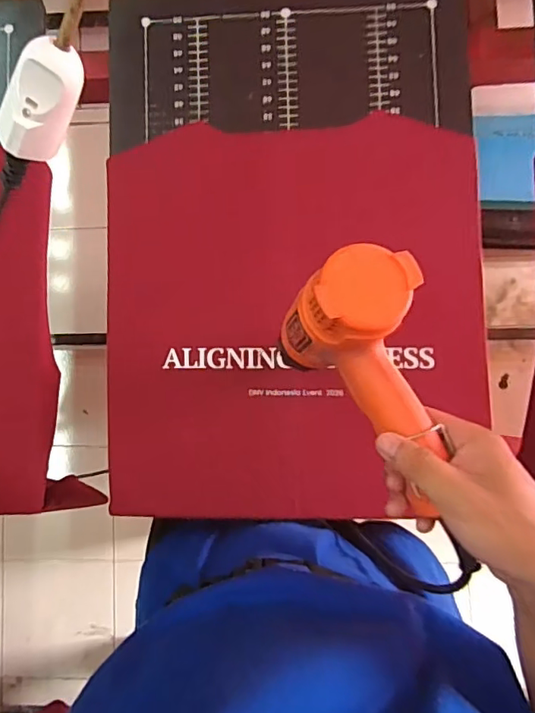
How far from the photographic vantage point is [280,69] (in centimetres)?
59.4

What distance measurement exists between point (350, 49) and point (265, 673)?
0.618 m

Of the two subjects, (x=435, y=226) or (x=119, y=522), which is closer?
(x=435, y=226)

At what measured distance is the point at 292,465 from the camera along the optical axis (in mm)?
569

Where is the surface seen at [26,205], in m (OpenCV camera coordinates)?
(-0.265, -0.164, 0.509)

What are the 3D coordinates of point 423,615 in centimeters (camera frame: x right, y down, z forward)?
(9.9, 17.9, 39.2)

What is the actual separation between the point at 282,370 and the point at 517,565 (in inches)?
11.43

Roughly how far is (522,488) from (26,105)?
367mm

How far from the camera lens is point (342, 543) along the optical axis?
0.586m

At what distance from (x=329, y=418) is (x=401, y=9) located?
0.468 m

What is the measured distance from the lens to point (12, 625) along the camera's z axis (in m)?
1.386

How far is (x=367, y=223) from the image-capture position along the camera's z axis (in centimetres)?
59.5

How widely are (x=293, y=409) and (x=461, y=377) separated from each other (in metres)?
0.177

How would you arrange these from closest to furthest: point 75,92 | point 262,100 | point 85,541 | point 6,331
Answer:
point 75,92, point 6,331, point 262,100, point 85,541

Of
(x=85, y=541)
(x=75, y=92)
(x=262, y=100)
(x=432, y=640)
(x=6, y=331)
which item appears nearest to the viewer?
(x=75, y=92)

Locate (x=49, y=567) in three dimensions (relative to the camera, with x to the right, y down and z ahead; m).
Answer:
(-0.644, 0.609, 1.398)

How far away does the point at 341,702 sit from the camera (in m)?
0.312

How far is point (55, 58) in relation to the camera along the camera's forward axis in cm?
26.4

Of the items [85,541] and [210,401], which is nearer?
[210,401]

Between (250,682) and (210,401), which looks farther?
(210,401)

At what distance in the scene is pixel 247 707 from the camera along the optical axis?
286mm

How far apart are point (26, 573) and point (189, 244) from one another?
1.270 meters

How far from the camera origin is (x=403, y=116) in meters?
0.611
